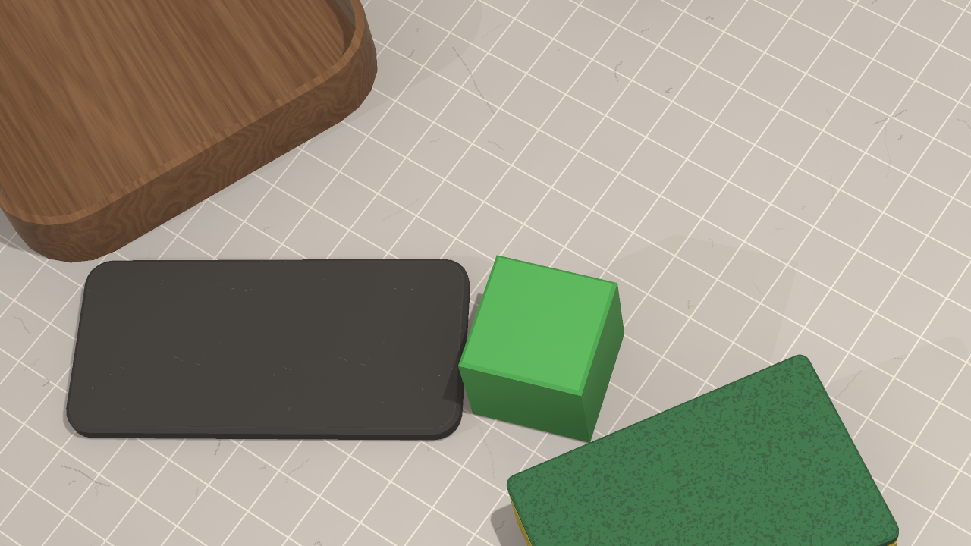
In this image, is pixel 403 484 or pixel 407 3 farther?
pixel 407 3

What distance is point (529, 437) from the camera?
2.554 feet

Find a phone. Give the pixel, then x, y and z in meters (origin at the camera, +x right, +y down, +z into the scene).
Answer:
[271,349], at (-0.079, 0.028, 0.797)

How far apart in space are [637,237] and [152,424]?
19.1 cm

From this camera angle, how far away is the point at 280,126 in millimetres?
827

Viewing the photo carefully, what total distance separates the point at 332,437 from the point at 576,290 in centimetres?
10.6

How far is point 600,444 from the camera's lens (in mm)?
734

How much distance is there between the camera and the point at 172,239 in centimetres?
83.2

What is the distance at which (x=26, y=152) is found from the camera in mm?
854

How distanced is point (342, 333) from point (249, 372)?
37mm

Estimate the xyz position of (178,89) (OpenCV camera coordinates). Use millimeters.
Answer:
(-121, -72, 859)

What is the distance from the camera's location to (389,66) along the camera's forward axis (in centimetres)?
85.6

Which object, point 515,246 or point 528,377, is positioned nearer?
point 528,377

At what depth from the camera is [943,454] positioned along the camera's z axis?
0.757 metres

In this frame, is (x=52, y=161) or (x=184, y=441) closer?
(x=184, y=441)

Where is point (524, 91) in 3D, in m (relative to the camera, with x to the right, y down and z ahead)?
(0.015, -0.071, 0.844)

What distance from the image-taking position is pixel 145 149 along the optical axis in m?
0.849

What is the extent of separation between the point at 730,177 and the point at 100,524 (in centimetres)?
26.5
